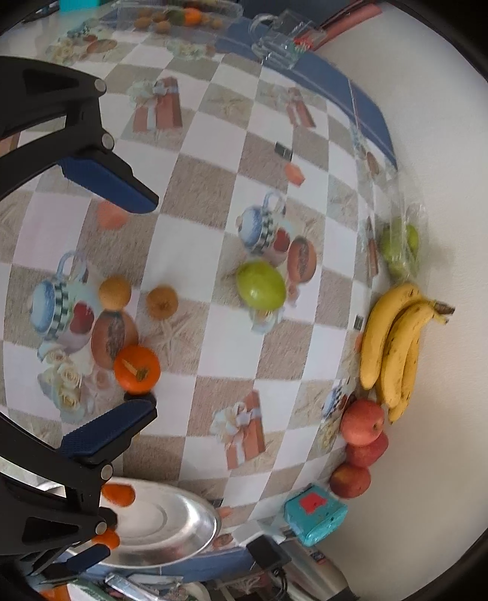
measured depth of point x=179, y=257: 189 mm
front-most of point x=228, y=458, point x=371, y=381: point x=228, y=458
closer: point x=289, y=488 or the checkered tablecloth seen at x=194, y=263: the checkered tablecloth seen at x=194, y=263
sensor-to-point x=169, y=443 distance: 192 mm
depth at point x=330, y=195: 250 mm
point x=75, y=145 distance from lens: 46 mm
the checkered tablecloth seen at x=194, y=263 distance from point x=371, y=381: 285 mm
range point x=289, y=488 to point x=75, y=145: 418 mm
